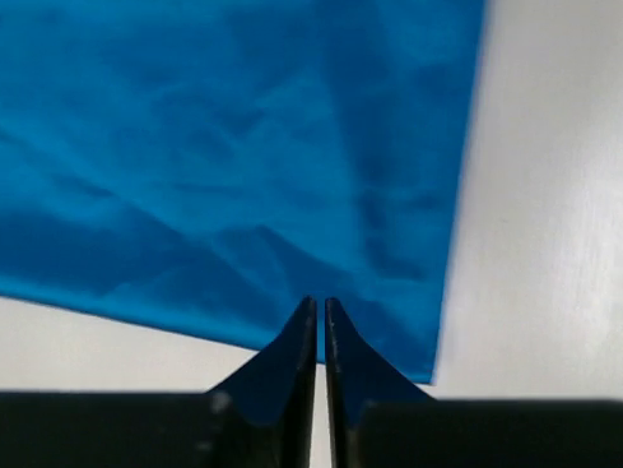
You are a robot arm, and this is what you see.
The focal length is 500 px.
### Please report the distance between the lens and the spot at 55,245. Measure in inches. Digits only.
11

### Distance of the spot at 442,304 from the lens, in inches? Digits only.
9

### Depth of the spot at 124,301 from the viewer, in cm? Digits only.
27

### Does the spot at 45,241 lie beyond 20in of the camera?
no

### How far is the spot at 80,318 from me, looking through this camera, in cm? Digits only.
28

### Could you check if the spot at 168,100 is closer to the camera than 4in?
no

